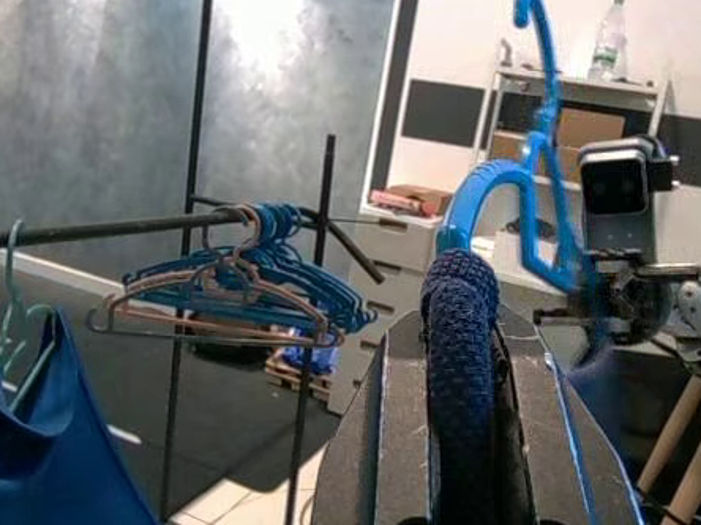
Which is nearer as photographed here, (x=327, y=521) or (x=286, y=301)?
(x=327, y=521)

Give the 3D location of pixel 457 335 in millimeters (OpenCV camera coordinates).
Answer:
(14, 10, 85)

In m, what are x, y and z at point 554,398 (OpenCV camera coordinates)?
(0.025, 0.016, 0.077)

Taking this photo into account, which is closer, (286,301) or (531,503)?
(531,503)

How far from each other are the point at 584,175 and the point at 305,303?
1.831 ft

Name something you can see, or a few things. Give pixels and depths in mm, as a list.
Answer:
- navy cloth (464, 407): 77 mm

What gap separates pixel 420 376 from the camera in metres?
0.082

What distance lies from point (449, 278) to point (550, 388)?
0.025m

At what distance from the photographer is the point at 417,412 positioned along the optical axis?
2.98 inches

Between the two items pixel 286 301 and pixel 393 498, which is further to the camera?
pixel 286 301

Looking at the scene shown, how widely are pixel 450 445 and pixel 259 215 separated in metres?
0.781

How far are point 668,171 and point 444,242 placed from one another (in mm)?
307

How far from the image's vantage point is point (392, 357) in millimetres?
85

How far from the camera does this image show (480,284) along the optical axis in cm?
9.7

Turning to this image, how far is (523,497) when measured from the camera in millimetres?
70

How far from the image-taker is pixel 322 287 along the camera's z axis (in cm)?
90.4

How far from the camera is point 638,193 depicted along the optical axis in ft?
1.206

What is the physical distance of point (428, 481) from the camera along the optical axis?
0.223ft
